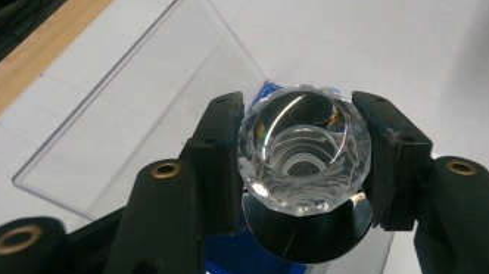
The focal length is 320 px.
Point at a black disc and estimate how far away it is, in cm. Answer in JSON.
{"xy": [310, 239], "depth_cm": 10.4}
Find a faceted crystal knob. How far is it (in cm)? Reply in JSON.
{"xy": [304, 137], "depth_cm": 9.4}
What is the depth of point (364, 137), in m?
0.092
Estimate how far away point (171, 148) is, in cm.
24.1
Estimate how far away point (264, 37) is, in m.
0.282
